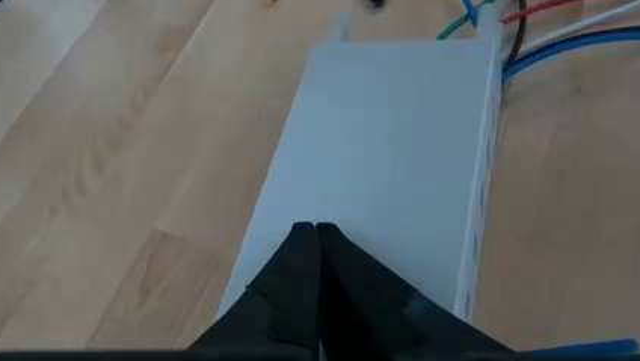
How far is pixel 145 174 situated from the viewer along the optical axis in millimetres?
206

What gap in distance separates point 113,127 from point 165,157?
0.117ft

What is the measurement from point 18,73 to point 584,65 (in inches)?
10.43

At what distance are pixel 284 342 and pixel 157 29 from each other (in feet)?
0.709

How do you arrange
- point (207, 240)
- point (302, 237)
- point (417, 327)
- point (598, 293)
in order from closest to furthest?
1. point (417, 327)
2. point (302, 237)
3. point (598, 293)
4. point (207, 240)

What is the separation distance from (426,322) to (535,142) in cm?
12.6

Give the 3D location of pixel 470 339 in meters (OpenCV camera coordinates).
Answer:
(0.019, 0.020, 0.063)

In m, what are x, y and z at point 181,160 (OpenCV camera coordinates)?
(-0.059, -0.008, 0.204)

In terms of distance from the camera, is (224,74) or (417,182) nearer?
(417,182)

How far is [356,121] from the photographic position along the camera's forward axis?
4.66 inches

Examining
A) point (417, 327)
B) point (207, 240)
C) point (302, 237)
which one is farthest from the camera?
point (207, 240)

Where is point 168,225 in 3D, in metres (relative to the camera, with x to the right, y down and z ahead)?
(-0.061, 0.018, 0.192)

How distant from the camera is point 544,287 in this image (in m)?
0.153

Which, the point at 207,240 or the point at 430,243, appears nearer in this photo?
the point at 430,243

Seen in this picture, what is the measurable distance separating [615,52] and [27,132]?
254 millimetres

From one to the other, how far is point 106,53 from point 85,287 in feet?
0.395

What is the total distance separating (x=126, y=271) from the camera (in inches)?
7.39

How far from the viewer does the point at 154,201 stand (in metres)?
0.199

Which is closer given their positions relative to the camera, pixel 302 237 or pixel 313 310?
pixel 313 310

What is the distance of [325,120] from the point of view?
12.0cm

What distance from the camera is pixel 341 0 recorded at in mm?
217

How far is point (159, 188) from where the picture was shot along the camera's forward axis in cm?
20.1

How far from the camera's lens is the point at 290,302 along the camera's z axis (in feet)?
0.233
